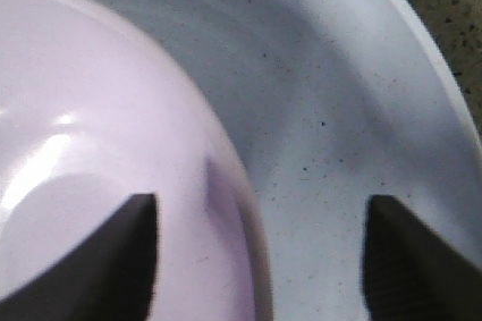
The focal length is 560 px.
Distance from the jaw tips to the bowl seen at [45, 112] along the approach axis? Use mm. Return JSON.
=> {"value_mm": 41}
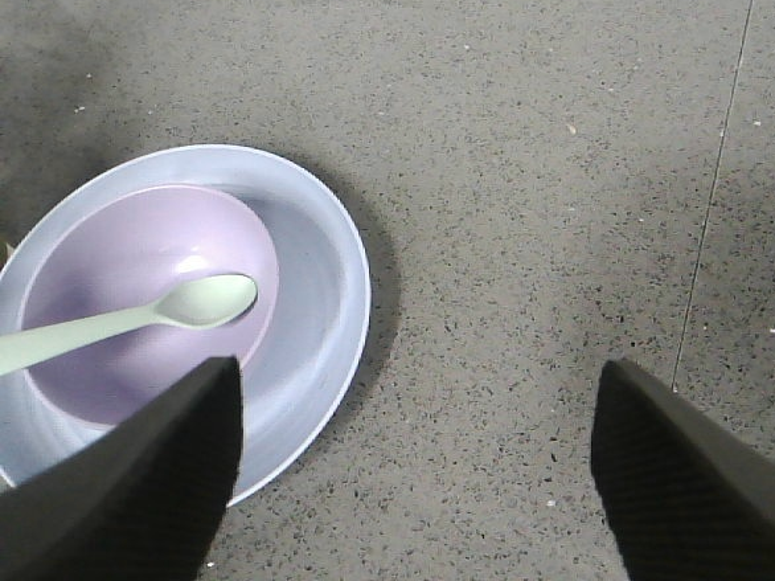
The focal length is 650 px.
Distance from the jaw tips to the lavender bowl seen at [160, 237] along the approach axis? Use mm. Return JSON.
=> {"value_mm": 265}
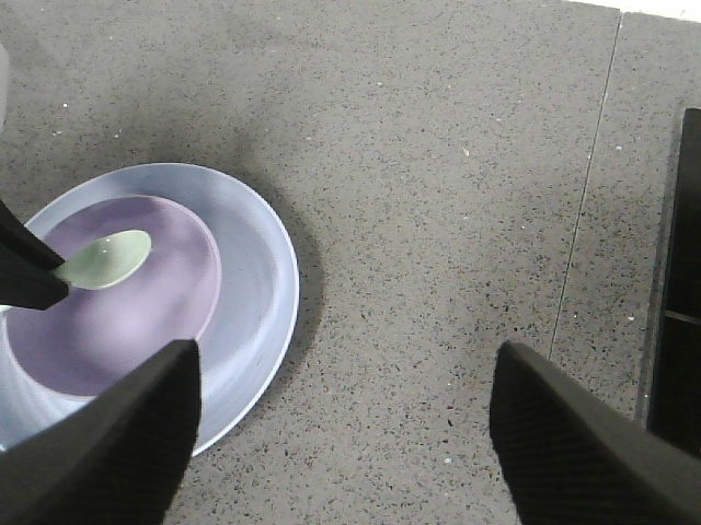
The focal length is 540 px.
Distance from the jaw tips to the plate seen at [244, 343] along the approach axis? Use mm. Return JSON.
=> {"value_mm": 207}
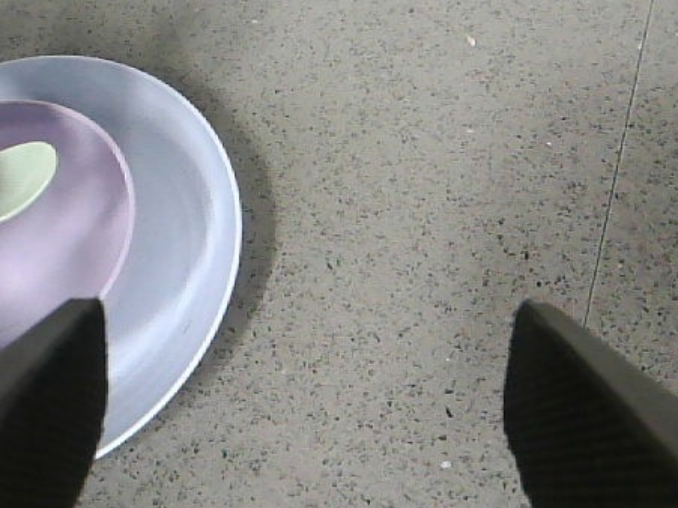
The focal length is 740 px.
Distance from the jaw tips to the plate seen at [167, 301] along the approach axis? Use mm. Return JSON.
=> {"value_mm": 209}
